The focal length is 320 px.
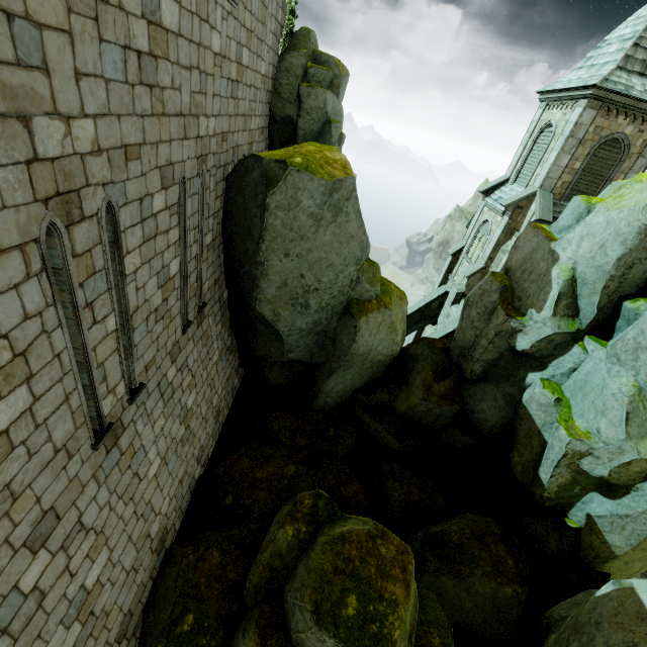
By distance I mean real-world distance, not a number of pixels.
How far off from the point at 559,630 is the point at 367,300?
816cm

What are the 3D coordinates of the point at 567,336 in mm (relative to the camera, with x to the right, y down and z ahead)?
(6698, 347, 8875)

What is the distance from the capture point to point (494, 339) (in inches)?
392

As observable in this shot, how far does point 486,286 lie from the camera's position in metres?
10.3

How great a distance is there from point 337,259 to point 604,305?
7106 mm

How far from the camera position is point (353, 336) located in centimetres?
978

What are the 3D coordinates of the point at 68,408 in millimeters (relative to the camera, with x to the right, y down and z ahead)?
(-3427, 1147, 4344)

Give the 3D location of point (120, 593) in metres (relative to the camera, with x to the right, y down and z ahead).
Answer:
(-3.90, 5.21, 6.23)

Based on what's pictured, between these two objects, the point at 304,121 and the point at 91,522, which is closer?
the point at 91,522

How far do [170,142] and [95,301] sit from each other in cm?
293

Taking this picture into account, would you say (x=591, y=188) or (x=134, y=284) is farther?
(x=591, y=188)

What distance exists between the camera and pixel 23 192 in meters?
3.01

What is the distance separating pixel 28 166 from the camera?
118 inches

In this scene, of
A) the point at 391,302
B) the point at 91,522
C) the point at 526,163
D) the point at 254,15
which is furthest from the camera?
the point at 526,163

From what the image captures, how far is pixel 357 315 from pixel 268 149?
299 inches

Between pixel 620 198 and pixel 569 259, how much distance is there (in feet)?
5.54

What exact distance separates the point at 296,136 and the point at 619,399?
1225cm

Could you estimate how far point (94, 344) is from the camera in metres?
4.59

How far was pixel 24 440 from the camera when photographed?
3.71 meters

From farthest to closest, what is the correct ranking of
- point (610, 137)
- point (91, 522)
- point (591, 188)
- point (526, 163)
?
1. point (526, 163)
2. point (591, 188)
3. point (610, 137)
4. point (91, 522)

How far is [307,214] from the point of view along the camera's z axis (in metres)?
7.47

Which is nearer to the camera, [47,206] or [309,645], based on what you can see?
[47,206]

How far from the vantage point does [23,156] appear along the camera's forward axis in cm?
293
